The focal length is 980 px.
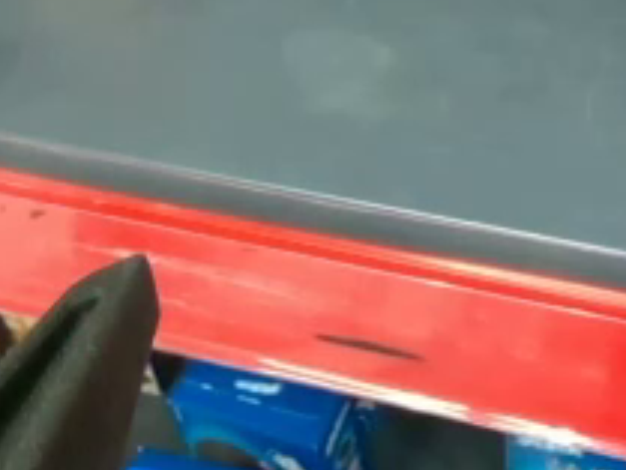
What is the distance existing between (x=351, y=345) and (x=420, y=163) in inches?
1.95

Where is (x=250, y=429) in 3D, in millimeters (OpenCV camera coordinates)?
(-32, 103, 520)

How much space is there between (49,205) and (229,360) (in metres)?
0.06

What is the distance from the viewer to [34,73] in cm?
30.0

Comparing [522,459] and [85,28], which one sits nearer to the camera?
[85,28]

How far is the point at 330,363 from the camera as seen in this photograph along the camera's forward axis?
0.838 feet

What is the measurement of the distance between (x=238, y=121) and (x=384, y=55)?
0.05 meters

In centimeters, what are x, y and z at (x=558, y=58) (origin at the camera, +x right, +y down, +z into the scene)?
(6.9, -4.9, 27.0)

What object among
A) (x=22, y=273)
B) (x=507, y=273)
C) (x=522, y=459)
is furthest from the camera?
(x=522, y=459)

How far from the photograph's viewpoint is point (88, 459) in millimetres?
101

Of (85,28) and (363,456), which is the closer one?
(85,28)

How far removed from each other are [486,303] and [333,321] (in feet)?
0.14

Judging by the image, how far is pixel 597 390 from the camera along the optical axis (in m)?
0.22

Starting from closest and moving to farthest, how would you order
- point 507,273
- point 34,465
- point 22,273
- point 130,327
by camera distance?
1. point 34,465
2. point 130,327
3. point 507,273
4. point 22,273

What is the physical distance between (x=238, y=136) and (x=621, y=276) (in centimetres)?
10.8

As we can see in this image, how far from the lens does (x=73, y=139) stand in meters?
0.28

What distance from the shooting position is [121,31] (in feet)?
1.02

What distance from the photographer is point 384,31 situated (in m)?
0.29

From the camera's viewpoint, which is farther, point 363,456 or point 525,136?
point 363,456

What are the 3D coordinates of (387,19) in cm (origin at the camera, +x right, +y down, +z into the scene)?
(2.3, -6.3, 29.6)

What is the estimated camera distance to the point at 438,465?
63.4 cm

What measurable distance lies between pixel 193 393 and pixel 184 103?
0.922ft

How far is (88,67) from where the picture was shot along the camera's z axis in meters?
0.30
